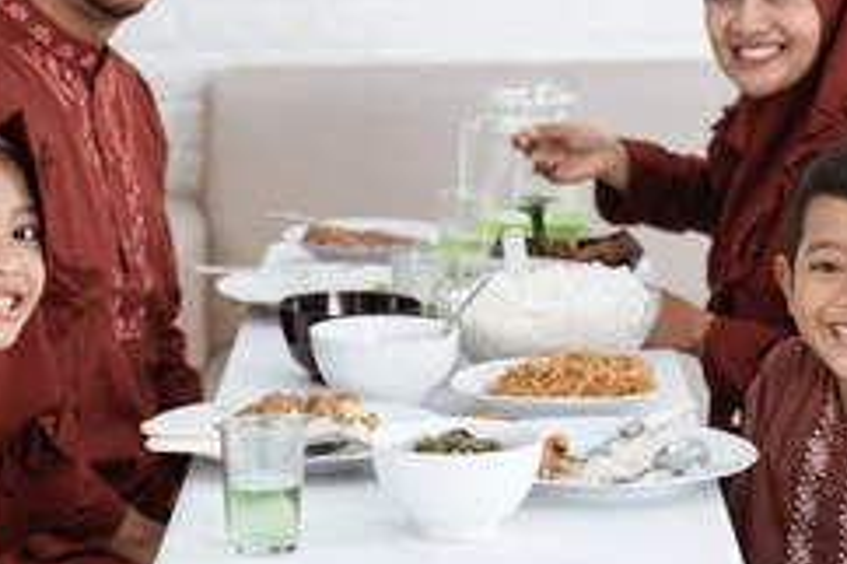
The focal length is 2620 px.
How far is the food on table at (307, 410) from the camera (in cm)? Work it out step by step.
Opposite edges: (233, 413), (379, 420)
Actual size ≈ 13.4 cm
Apparent size = √((379 − 233)² + (420 − 413)²) = 146 px
Depth = focal length × actual size / apparent size = 2620 × 13.4 / 146 = 240.5 cm
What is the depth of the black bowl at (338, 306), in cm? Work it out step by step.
Opposite edges: (307, 375), (418, 300)
Actual size ≈ 13.9 cm
Apparent size = √((418 − 307)² + (375 − 300)²) = 134 px
Depth = focal length × actual size / apparent size = 2620 × 13.9 / 134 = 271.8 cm
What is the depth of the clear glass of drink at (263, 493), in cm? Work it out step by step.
Opposite edges: (261, 413), (261, 555)
Actual size ≈ 11.1 cm
Apparent size = 555 − 413 = 142 px
Depth = focal length × actual size / apparent size = 2620 × 11.1 / 142 = 204.8 cm
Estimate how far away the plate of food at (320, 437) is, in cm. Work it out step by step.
Opposite edges: (141, 425), (415, 418)
Actual size ≈ 24.7 cm
Apparent size = √((415 − 141)² + (425 − 418)²) = 274 px
Depth = focal length × actual size / apparent size = 2620 × 24.7 / 274 = 236.2 cm
